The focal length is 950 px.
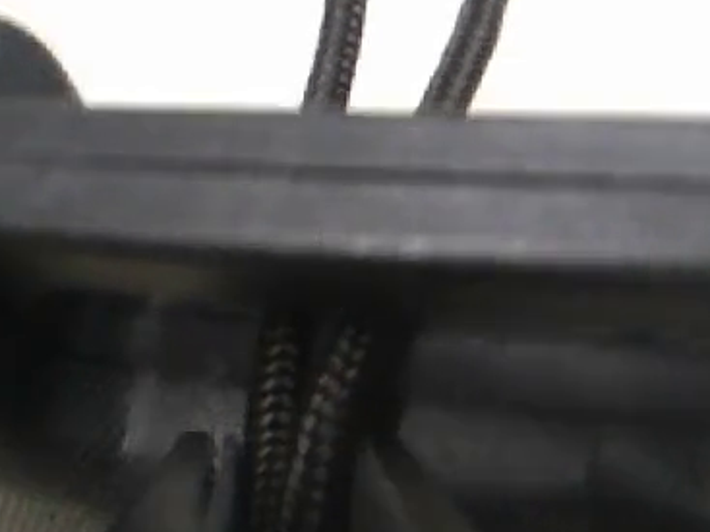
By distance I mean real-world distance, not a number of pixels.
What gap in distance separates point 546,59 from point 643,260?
13.06 inches

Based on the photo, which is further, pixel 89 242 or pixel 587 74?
pixel 587 74

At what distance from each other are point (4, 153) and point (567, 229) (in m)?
0.06

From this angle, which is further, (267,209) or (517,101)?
(517,101)

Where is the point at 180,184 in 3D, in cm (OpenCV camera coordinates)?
(-1.7, -0.8, 9.4)

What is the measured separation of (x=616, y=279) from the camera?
0.09 m

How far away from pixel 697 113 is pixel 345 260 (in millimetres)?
323

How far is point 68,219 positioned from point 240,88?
33.1 centimetres

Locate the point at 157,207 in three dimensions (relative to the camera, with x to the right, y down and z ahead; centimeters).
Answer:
(-1.9, -0.6, 9.3)

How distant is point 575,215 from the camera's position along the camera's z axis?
0.287 feet

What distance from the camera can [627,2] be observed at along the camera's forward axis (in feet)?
1.35

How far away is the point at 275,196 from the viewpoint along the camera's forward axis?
0.09 meters

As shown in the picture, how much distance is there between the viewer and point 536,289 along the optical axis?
3.56 inches

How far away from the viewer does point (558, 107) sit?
387 mm

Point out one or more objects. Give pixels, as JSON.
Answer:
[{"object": "black cord", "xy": [304, 455]}]

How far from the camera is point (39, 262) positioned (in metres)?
0.10

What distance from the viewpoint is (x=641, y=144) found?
3.51 inches
